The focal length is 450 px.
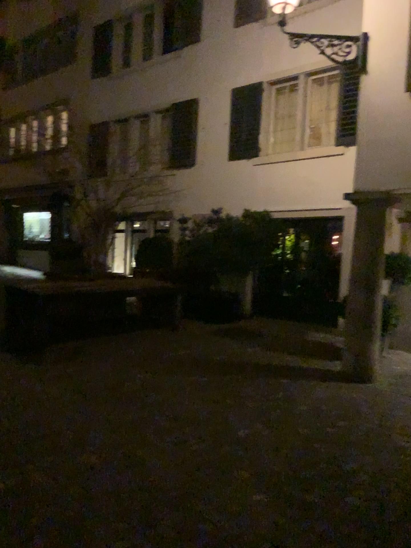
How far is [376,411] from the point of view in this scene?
14.3ft

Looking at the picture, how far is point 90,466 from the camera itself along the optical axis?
9.61 ft

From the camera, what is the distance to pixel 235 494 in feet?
9.12

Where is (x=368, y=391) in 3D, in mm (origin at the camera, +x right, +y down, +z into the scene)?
(1802, 1364, 4980)

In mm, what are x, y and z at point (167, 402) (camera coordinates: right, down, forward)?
(-353, 1261, 4238)

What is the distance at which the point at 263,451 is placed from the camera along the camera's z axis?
3381mm

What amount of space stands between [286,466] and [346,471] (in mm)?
413

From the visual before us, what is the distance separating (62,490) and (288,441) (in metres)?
1.78

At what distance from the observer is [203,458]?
3.22m

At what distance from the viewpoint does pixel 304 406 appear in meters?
4.36

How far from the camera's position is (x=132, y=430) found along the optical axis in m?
3.58

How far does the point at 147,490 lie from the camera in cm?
272

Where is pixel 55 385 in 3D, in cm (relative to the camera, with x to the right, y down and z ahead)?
(-146, 115, 442)

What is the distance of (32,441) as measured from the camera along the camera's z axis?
10.5ft
